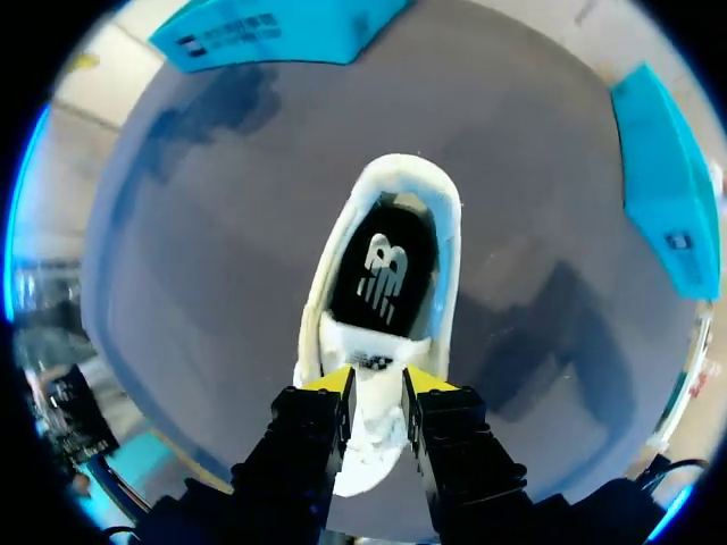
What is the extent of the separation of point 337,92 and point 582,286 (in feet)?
1.13

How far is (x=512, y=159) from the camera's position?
196mm

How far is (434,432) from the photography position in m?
0.07

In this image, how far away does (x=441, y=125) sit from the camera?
0.20 metres

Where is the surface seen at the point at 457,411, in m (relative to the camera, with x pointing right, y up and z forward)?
(0.028, -0.049, 0.075)

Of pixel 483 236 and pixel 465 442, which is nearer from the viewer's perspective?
pixel 465 442

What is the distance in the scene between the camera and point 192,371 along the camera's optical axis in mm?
217

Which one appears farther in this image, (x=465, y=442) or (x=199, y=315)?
(x=199, y=315)

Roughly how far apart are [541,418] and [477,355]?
0.479ft

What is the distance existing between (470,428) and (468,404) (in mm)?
12

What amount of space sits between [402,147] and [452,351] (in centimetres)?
19.6

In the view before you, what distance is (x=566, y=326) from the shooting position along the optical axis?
0.666ft

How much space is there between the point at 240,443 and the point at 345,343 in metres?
0.27

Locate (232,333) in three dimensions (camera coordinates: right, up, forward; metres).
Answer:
(-0.155, -0.057, 0.212)

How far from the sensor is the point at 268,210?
0.20 m

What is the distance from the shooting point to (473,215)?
0.20 metres

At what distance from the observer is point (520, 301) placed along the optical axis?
20.3cm

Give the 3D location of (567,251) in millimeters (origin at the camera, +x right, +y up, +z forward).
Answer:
(202, 30, 199)

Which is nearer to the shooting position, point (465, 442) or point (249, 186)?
point (465, 442)

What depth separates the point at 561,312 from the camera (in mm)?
203
